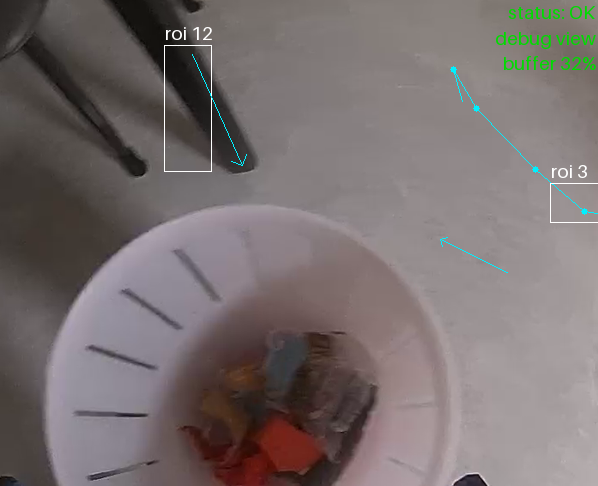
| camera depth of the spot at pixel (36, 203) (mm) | 979 |
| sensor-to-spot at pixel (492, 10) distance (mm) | 1037 |
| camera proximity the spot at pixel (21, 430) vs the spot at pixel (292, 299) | spot at pixel (292, 299) |
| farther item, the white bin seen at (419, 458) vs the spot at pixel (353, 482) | spot at pixel (353, 482) |
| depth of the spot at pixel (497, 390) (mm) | 786 |
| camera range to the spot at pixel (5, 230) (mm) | 966 |
